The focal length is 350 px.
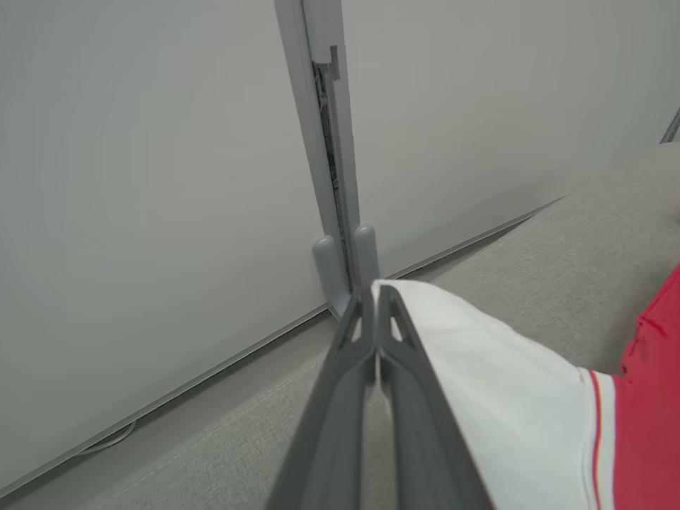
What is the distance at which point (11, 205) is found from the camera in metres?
0.339

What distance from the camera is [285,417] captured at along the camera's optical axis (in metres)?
0.254

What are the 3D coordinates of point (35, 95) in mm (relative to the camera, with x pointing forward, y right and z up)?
(303, -245, 129)

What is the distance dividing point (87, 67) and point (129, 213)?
14.3cm

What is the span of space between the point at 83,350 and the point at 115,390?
0.323 ft

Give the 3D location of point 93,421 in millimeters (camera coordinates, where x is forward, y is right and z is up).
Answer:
(532, -362, -246)

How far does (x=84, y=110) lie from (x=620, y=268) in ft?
1.669

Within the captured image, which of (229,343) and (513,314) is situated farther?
(229,343)

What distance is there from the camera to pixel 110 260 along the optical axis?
1.375ft

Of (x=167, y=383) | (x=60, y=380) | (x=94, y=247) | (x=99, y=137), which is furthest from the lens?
(x=167, y=383)

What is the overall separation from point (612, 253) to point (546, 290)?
0.096m

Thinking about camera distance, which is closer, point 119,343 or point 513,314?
point 513,314

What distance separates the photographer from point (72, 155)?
0.340m

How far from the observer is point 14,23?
27.3 cm

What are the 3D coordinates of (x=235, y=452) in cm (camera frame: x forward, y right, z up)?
(24.4, -7.3, -13.8)

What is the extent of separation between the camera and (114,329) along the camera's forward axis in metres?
0.472

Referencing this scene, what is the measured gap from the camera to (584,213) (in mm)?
372

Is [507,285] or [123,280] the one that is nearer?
[507,285]

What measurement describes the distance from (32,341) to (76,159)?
0.754 ft

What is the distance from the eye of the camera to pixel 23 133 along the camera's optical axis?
315mm

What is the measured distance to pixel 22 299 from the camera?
0.389 m

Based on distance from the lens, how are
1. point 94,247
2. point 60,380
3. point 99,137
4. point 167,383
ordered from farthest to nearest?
point 167,383 > point 60,380 > point 94,247 > point 99,137
